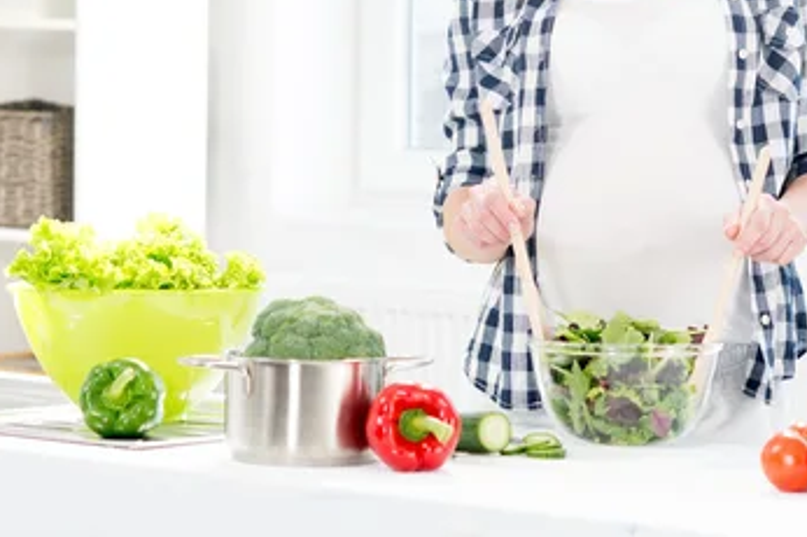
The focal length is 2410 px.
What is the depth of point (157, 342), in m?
2.715
